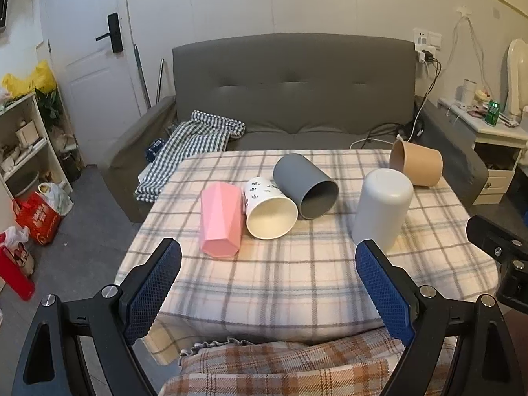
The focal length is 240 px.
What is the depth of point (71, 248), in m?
0.95
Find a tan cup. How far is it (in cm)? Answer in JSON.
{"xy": [419, 163], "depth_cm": 36.6}
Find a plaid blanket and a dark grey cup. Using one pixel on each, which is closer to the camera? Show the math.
Plaid blanket: at (208, 132), depth ≈ 98.8 cm
Dark grey cup: at (306, 184), depth ≈ 34.0 cm
Compare the depths: 34.0 < 98.8
Closer: dark grey cup
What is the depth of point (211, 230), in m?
0.30
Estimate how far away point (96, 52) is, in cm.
109.4
